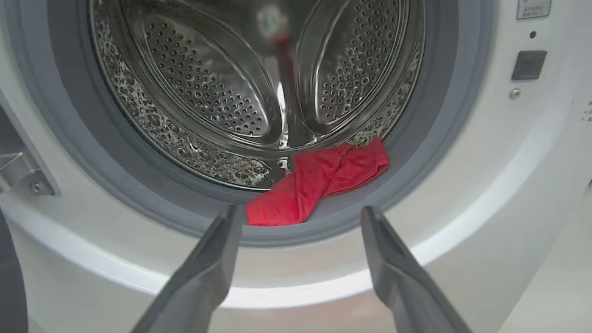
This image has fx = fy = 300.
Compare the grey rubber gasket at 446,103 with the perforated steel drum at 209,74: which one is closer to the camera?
the grey rubber gasket

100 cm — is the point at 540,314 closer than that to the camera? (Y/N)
Y

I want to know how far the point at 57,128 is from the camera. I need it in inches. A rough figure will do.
8 in

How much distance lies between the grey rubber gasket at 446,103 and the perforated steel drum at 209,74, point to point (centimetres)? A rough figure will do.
40 cm

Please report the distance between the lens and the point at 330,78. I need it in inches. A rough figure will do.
21 in

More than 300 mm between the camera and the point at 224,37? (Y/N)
Y

